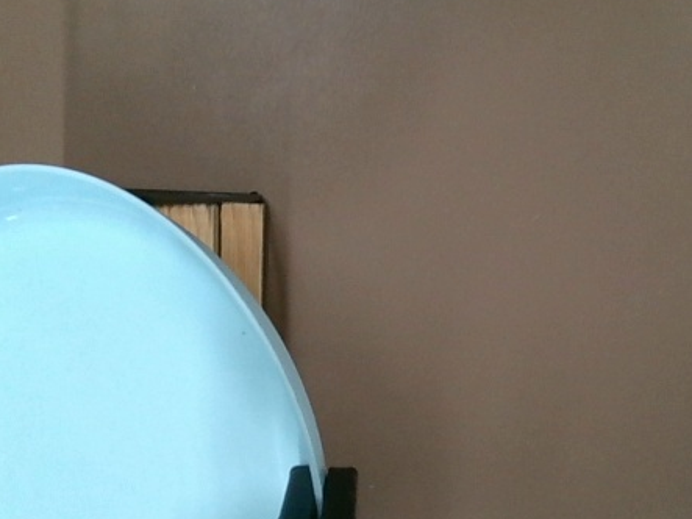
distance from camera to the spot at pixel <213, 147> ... 46.2 cm
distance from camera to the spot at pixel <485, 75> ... 45.0 cm
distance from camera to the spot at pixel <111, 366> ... 19.2 cm
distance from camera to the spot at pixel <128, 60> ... 45.7 cm
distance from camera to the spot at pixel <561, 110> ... 45.1 cm
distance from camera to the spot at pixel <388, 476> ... 48.6 cm
